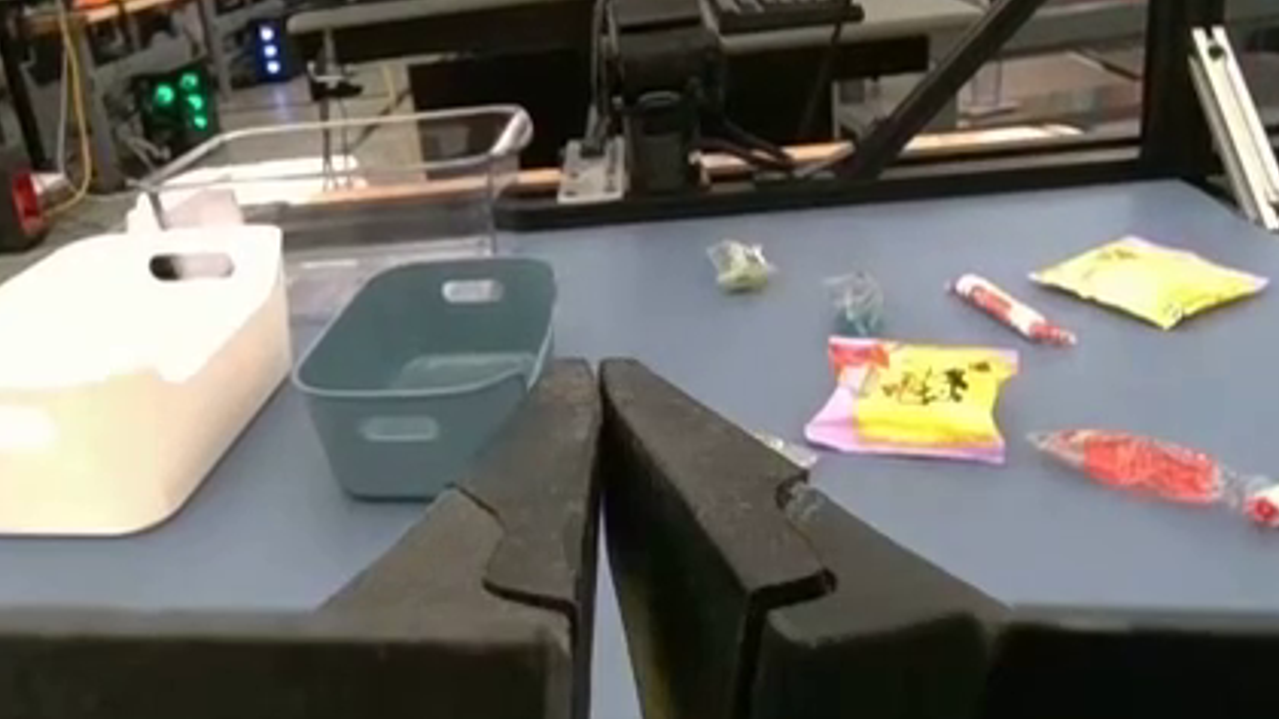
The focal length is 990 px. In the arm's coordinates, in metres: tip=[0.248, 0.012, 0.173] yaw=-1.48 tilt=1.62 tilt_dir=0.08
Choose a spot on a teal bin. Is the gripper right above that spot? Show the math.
Teal bin: at (394, 428)
Where the gripper would land: below the image
Error right in the image: about -0.075 m
Error up in the image: about 0.273 m
Image right, in the arm's axes = (cos(yaw), sin(yaw)) = (cos(-1.48), sin(-1.48)) = (0.091, -0.996)
Image up, in the arm's axes = (-sin(yaw), cos(yaw)) = (0.996, 0.091)
Move = error right * image right + error up * image up = -0.075 * (0.091, -0.996) + 0.273 * (0.996, 0.091) = (0.265, 0.100) m
New position = tip + move = (0.248, 0.012) + (0.265, 0.100) = (0.513, 0.112) m
Length of the move = sqrt(0.265^2 + 0.100^2) = 0.283 m
Lined up (within 0.02 m)? 0.283 >= 0.02, so no
